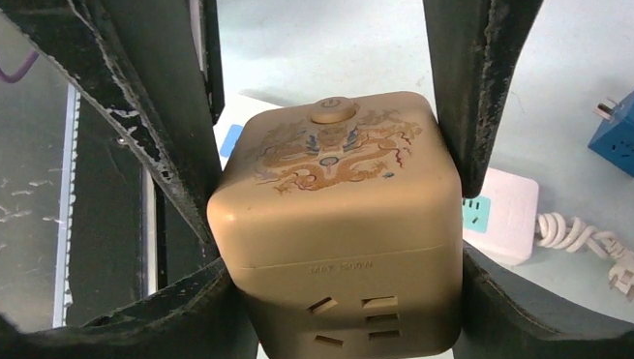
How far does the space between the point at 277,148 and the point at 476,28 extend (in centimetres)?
5.6

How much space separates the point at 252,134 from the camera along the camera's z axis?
0.389 ft

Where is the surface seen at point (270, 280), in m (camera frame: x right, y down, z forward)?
(-0.010, 0.023, 0.096)

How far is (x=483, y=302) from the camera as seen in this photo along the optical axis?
9.1 cm

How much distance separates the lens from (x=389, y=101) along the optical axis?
121 millimetres

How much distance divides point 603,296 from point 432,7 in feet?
1.242

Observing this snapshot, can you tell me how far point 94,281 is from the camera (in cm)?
35.9

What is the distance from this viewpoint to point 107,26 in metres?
0.070

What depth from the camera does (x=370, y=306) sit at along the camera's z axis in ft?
0.326

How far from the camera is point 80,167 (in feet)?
1.311

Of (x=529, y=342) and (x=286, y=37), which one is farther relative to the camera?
(x=286, y=37)

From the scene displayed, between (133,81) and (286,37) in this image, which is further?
(286,37)

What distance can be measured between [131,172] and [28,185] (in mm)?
88

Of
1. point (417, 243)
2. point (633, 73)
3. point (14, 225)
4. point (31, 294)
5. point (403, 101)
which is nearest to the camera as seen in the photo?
point (417, 243)

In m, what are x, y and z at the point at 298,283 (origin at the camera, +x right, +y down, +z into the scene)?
(-0.004, 0.024, 0.096)

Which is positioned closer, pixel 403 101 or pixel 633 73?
pixel 403 101

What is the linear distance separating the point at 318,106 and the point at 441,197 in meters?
0.052

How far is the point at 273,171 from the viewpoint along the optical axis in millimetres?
98

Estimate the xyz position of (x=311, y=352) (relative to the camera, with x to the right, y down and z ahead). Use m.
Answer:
(-0.001, 0.046, 0.109)

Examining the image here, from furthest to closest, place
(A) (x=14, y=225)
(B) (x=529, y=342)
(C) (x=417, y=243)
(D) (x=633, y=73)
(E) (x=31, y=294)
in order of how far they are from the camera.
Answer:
(D) (x=633, y=73)
(A) (x=14, y=225)
(E) (x=31, y=294)
(C) (x=417, y=243)
(B) (x=529, y=342)

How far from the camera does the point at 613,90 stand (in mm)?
444

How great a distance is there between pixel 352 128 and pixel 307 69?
0.357 m

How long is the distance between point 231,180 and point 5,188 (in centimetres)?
39.0
